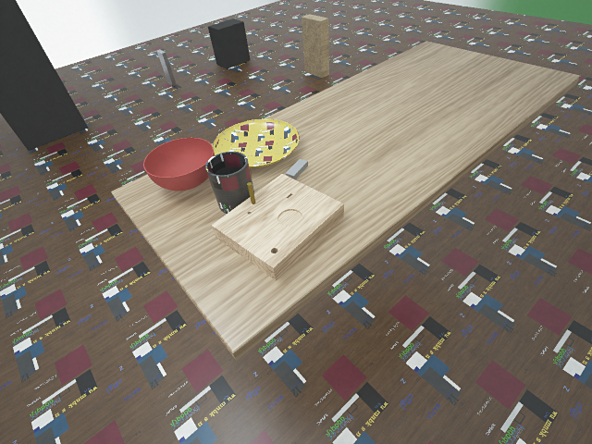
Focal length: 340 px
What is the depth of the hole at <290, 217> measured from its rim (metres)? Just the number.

0.004

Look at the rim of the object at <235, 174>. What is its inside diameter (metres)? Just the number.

0.079

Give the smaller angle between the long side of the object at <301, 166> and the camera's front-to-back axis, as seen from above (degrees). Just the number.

36

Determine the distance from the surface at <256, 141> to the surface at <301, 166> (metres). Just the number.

0.189

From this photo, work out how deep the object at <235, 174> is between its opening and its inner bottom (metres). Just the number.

0.097

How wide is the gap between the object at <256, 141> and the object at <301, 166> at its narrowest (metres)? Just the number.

0.026

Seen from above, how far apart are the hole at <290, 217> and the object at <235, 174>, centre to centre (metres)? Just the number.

0.159

